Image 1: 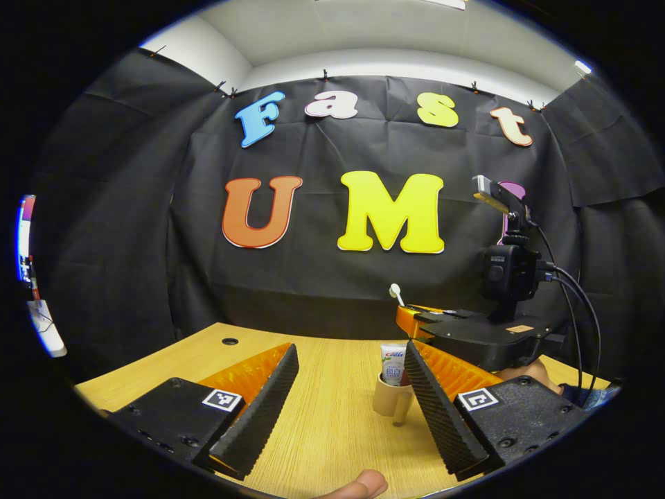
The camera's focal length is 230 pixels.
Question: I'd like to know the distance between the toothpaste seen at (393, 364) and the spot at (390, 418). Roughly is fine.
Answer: 13 cm

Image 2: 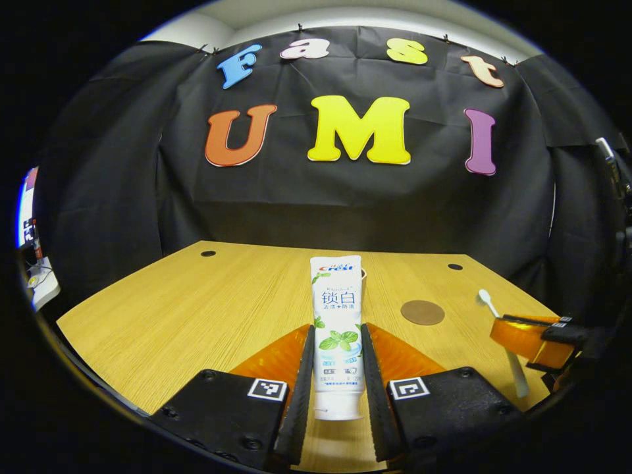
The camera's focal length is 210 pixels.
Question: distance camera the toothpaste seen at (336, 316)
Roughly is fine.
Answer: 12 cm

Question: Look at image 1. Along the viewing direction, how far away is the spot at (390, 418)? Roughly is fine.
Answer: 26 cm

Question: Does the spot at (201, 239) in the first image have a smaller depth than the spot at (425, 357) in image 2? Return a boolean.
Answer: false

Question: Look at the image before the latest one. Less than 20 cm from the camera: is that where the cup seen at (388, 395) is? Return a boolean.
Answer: false

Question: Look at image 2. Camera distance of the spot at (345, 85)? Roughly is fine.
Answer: 57 cm

